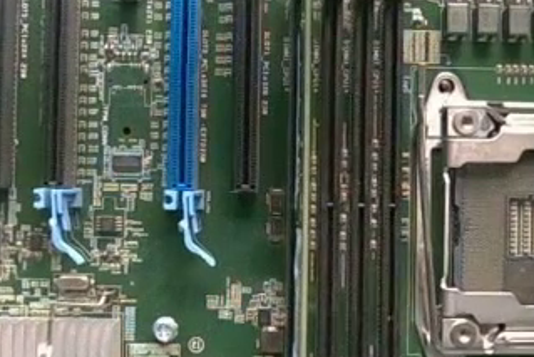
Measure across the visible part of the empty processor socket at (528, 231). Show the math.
Actual size ≈ 8.4 cm
Opposite edges: (528, 104), (528, 354)
Size in the image = 354 - 104 = 250 px
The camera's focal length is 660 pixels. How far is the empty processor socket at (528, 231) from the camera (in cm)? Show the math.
Depth = focal length * actual size / size in the image = 660 * 8.4 / 250 = 22.2 cm
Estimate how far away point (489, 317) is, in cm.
21.8
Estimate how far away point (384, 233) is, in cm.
22.1
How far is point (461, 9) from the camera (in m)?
0.22
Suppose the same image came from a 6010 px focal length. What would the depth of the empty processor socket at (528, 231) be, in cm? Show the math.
Depth = focal length * actual size / size in the image = 6010 * 8.4 / 250 = 201.9 cm
